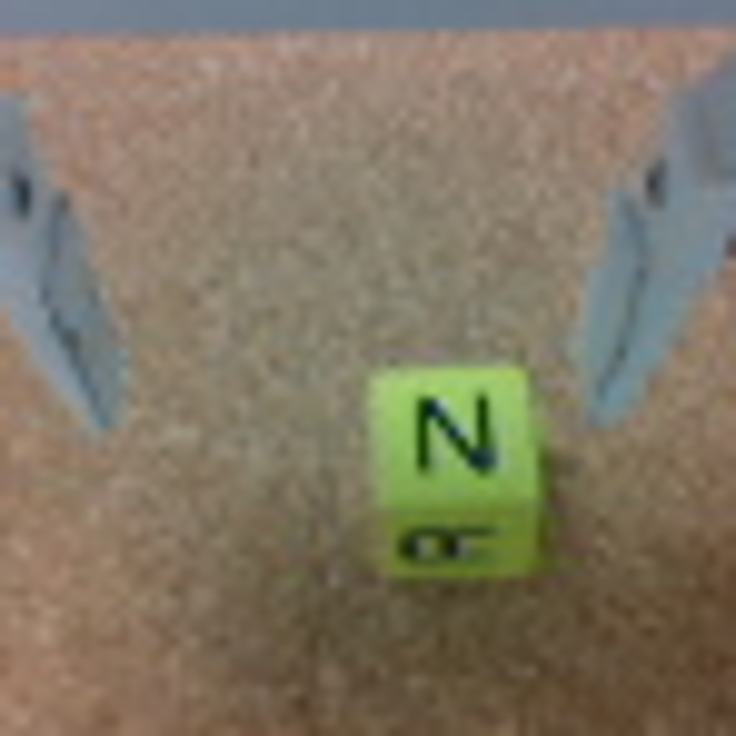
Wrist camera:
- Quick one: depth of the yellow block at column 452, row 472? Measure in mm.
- Roughly 200 mm.
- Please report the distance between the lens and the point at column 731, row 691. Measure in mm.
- The camera is 205 mm from the point at column 731, row 691.
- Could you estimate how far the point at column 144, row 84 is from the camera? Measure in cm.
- The camera is 32.2 cm from the point at column 144, row 84.
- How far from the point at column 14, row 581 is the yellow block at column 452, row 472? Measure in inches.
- Somewhere around 3.9 in.
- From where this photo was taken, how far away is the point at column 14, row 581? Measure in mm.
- 228 mm.
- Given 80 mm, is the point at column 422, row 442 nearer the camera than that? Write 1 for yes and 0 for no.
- 0
